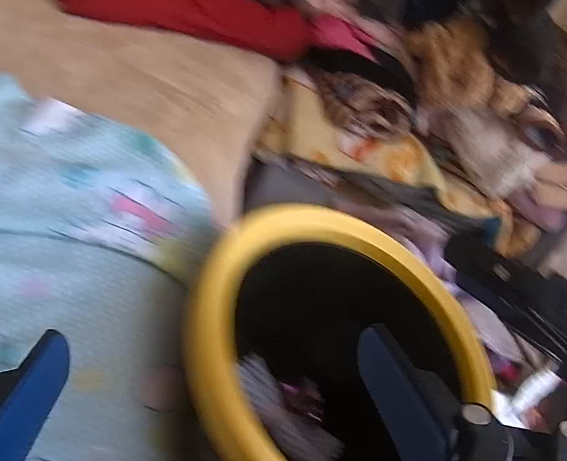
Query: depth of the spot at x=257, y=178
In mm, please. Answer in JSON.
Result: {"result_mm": 830}
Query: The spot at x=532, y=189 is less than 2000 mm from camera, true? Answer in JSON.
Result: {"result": true}
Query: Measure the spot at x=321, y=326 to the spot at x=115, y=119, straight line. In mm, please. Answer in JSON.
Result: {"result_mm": 302}
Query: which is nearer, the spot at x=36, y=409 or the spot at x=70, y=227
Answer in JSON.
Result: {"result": "spot at x=36, y=409"}
